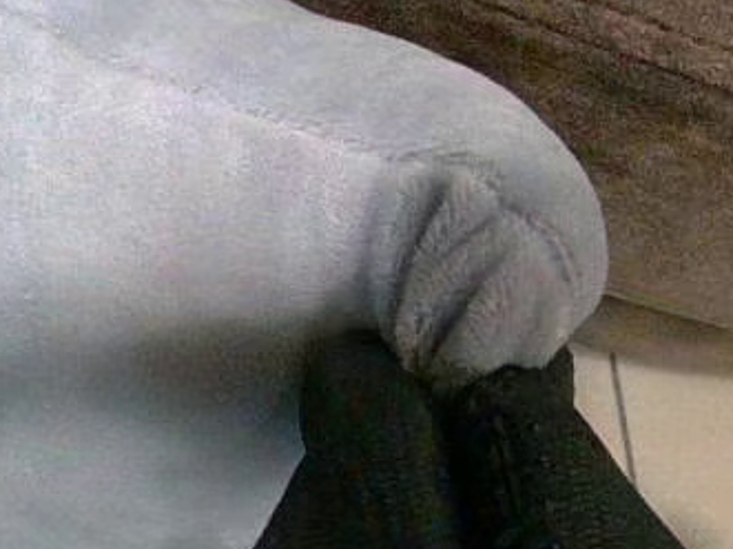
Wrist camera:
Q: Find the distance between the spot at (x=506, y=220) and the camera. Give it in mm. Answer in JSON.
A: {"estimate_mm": 84}
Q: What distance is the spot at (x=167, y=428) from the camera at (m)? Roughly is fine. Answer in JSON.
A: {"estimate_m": 0.10}
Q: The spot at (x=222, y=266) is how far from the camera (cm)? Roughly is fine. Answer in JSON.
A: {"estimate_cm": 9}
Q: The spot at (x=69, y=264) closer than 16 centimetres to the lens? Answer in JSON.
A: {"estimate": true}
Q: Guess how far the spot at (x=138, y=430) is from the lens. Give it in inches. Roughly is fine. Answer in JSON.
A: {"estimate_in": 4}
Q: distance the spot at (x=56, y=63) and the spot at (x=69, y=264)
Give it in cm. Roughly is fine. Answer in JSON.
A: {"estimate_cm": 2}
